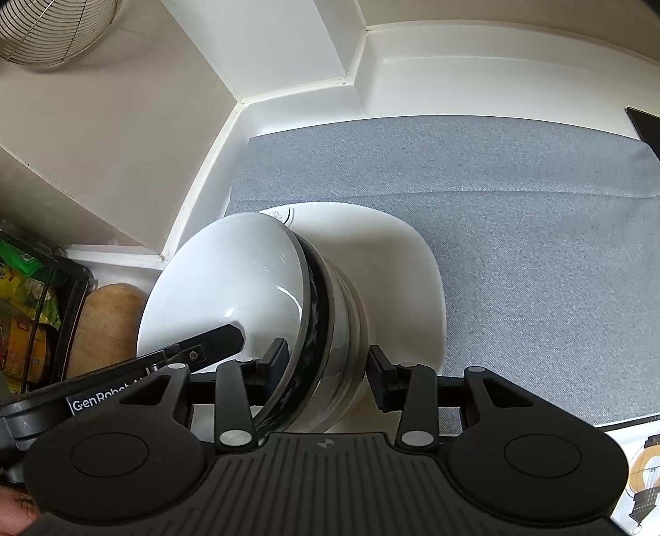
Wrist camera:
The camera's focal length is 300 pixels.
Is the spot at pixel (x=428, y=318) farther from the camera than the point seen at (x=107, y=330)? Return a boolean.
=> false
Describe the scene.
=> A black gripper reaches over a stack of bowls resting on a large white plate. A grey cloth covers much of the white surface to the right. On the left are a round wooden item and a black rack holding colourful packets, with part of a wire fan-like object above.
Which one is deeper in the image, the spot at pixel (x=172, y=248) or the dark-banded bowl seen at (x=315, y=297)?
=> the spot at pixel (x=172, y=248)
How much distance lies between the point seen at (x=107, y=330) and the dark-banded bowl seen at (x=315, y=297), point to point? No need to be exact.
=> 36 cm
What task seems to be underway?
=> The gripper seems to be picking up or placing a bowl on a stack of dishes.
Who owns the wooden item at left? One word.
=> Unknown
